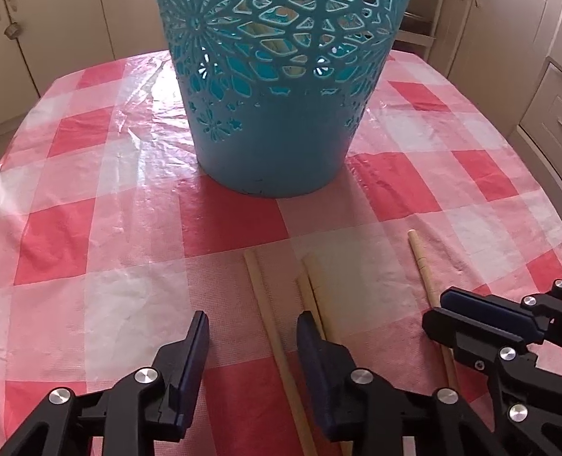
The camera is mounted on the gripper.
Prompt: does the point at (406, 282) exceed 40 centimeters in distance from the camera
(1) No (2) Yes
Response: 1

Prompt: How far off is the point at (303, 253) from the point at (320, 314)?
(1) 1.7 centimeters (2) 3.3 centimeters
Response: 2

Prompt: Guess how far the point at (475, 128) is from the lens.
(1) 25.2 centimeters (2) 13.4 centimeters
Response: 1

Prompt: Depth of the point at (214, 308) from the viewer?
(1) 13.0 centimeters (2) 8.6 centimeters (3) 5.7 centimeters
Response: 1

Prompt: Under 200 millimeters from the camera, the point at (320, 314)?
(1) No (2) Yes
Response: 2

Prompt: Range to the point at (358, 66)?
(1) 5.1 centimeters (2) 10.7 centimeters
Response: 2

